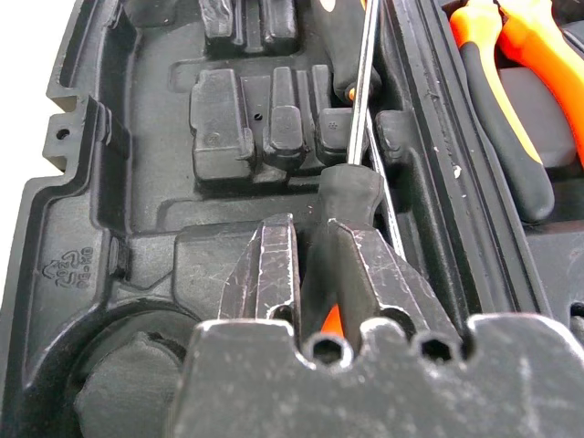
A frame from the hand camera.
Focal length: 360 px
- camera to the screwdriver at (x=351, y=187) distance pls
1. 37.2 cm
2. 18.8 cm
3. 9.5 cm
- 3.
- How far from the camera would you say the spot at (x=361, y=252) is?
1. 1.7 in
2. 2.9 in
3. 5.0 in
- 2.
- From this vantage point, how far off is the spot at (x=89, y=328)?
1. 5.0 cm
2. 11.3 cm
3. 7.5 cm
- 2.
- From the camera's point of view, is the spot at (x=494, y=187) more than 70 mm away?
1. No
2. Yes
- 2.
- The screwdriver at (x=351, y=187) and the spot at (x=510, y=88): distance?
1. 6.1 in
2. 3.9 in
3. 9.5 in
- 2.
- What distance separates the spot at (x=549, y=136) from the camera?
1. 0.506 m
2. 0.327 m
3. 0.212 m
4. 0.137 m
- 4.
